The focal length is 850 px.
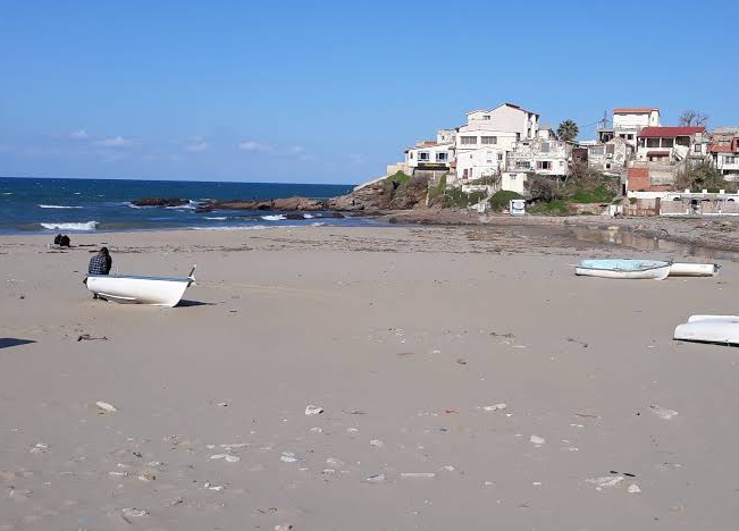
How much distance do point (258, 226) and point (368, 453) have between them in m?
53.5

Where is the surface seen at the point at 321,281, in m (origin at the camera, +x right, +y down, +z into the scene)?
(-1.30, 0.45, 23.73)

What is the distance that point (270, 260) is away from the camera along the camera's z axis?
31.5m

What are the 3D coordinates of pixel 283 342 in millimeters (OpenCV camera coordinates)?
(-1396, 1247, 14103)

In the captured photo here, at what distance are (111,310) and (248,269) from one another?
1059 centimetres

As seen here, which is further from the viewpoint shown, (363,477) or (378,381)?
(378,381)

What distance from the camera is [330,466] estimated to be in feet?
25.1

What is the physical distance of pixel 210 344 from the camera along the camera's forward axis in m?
13.8

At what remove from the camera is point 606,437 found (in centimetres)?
858

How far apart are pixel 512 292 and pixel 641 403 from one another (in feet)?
38.4

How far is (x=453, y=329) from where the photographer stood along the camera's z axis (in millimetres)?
15424

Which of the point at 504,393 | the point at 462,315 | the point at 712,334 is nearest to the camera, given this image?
the point at 504,393

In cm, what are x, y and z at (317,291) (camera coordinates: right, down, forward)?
(-129, 63, 2146)

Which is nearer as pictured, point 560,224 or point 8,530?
point 8,530

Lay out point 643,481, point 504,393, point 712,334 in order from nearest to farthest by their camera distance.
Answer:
point 643,481
point 504,393
point 712,334

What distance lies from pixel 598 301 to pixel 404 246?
2249 cm

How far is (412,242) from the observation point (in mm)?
45969

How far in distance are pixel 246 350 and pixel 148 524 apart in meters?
7.15

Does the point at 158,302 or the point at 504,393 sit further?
the point at 158,302

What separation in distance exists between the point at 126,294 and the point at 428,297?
6.80m

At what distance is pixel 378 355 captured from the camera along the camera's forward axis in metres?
12.8

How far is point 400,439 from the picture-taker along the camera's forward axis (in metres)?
8.49

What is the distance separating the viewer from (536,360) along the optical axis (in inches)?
496
